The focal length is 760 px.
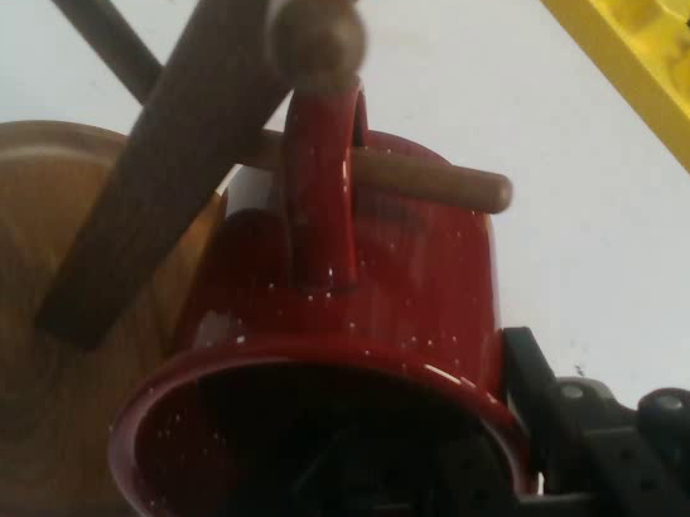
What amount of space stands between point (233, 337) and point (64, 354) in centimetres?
14.2

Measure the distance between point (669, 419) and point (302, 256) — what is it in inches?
2.79

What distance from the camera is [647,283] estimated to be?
0.466 m

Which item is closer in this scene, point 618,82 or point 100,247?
point 100,247

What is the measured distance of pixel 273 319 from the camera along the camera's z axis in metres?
0.134

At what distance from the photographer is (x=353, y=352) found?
0.128 metres

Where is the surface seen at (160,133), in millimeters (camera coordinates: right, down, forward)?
(-39, -27, 164)

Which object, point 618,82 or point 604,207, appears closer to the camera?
point 604,207

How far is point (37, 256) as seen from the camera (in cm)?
26.4

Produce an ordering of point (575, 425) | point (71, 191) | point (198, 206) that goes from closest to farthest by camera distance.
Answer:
point (575, 425) → point (198, 206) → point (71, 191)

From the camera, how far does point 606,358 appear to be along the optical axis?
0.418 metres

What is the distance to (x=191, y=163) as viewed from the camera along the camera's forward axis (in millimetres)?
170

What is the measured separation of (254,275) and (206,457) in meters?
0.059

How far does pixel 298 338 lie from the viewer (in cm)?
12.9

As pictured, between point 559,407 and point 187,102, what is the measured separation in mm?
93

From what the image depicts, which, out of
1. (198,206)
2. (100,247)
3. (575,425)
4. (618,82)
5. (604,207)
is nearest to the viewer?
(575,425)

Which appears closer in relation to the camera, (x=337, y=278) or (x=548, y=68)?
(x=337, y=278)

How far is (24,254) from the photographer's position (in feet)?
0.860

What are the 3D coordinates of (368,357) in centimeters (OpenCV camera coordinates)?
(0.4, 1.7, 12.8)

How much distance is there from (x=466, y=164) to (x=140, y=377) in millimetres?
230

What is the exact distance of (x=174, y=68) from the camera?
0.150 meters

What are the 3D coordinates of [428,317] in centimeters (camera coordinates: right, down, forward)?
(1.5, 1.1, 14.1)
